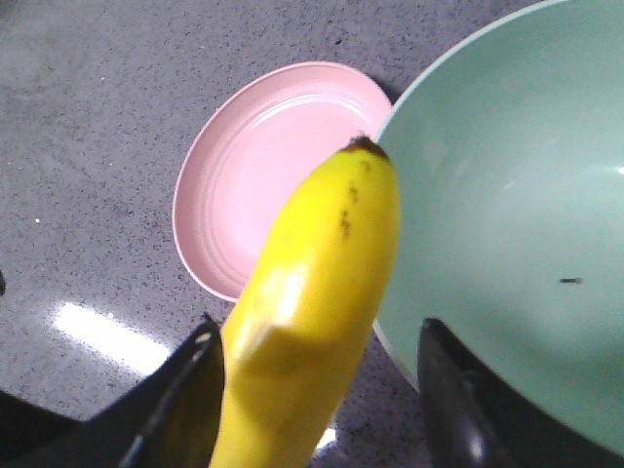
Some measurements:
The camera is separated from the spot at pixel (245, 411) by 5.1 inches.
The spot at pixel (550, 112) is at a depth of 10.1 inches.
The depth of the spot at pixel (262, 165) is 15.5 inches.
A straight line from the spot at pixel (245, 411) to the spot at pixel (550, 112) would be 8.7 inches long.
